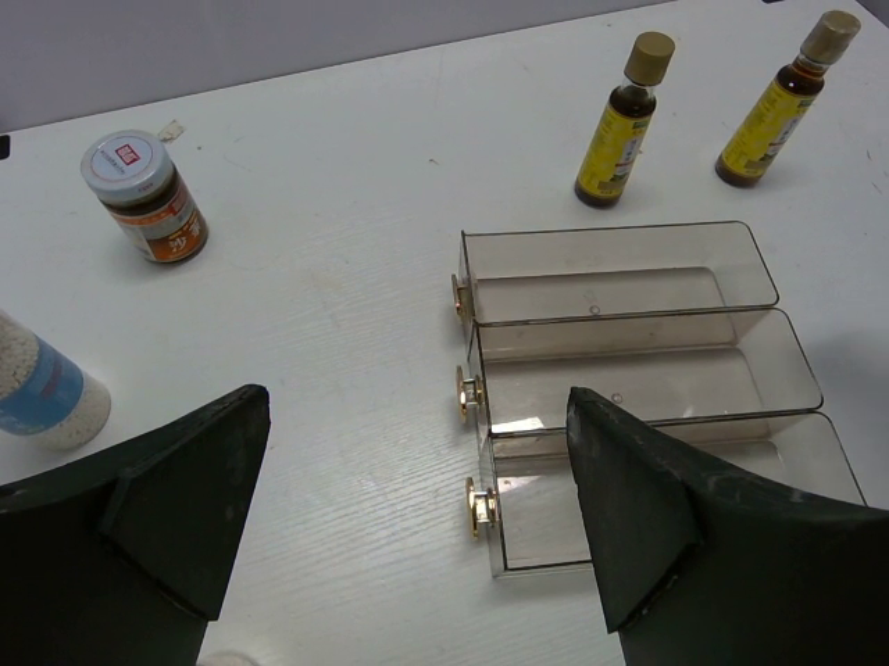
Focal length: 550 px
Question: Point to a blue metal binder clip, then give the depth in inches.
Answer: I can't spot any blue metal binder clip.

Question: Does this frame include the rack?
Answer: Yes

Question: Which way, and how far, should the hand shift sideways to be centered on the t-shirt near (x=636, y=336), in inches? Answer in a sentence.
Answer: This photo doesn't show any t-shirt.

